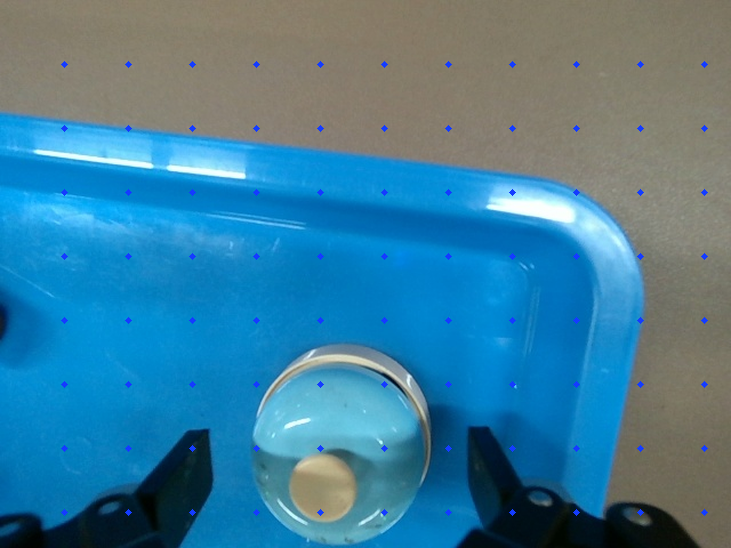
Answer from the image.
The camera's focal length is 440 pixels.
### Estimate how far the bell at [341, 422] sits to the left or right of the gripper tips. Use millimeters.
3 millimetres to the right

